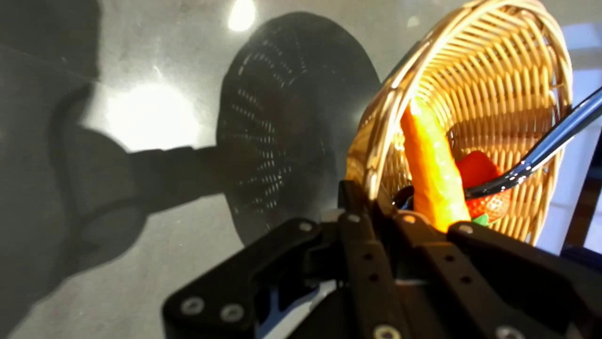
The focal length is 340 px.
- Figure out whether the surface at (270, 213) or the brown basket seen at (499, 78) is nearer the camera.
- The brown basket seen at (499, 78).
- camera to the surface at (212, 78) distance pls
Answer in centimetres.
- Approx. 23.3 cm.
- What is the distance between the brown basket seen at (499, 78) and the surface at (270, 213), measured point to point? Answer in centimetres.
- Approx. 18.1 cm.
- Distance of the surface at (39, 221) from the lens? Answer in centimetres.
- Approx. 19.6 cm.
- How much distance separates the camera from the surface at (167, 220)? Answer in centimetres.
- Approx. 23.3 cm.
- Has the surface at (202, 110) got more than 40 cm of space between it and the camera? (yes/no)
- No.
